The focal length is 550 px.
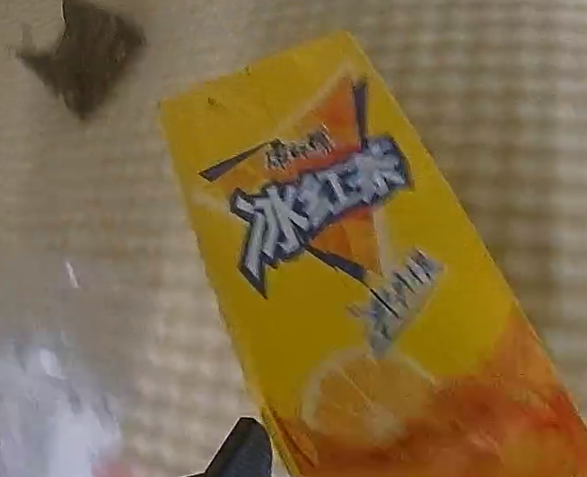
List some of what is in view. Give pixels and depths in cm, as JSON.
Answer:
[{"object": "yellow iced-tea carton", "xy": [363, 314], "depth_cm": 10.6}]

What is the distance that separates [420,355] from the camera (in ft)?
0.33

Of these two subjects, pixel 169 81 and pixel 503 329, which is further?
pixel 169 81

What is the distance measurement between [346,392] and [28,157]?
0.23 meters

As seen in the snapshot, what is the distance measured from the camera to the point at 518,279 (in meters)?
0.14

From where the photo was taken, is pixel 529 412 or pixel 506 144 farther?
pixel 506 144

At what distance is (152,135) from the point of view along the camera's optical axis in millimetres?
222

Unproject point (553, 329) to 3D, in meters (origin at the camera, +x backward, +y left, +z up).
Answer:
(-0.130, -0.067, -0.023)

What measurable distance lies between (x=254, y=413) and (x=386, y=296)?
74 mm

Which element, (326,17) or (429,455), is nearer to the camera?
(429,455)

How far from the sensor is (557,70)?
0.507 feet

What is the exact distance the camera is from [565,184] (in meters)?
0.14

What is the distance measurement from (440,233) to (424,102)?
0.242ft

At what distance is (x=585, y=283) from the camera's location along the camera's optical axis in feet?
0.43

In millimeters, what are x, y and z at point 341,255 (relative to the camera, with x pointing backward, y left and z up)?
(-112, -10, -3)

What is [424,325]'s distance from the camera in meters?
0.10

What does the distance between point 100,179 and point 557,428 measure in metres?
0.20

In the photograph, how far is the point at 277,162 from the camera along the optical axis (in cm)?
12.5
